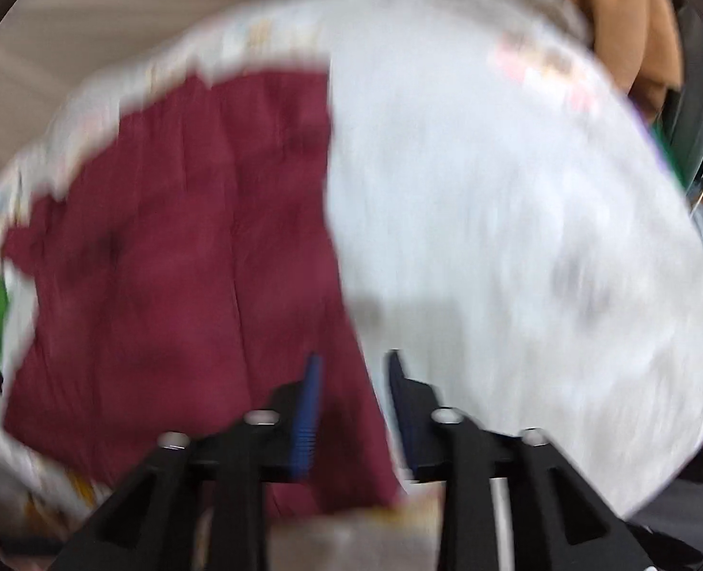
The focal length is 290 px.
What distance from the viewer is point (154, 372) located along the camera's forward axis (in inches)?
7.77

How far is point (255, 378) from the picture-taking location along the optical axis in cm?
19.5

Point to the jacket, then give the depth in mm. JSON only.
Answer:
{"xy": [178, 263], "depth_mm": 232}

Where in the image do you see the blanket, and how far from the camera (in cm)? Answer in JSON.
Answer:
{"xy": [517, 235], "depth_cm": 21.6}

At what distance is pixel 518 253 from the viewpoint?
210 millimetres

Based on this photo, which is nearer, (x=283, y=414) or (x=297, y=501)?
(x=283, y=414)

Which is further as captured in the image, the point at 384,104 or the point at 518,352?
the point at 384,104

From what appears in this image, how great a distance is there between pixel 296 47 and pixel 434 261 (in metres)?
0.41

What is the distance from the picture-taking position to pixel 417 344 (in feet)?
0.65

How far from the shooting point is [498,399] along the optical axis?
17.2 cm

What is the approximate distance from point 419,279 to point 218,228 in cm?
17.6

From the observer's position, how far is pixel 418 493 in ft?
0.51

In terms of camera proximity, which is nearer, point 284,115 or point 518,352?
point 518,352

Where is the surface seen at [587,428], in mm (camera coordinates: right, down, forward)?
(174, 104, 146)

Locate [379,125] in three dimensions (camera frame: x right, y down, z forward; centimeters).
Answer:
(3.0, -17.3, 28.6)

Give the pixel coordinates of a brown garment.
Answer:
(636,39)

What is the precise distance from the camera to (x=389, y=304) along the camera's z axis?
219 millimetres

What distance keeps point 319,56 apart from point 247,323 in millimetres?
393

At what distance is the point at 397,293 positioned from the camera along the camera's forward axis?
0.22m

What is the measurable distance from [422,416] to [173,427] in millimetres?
200
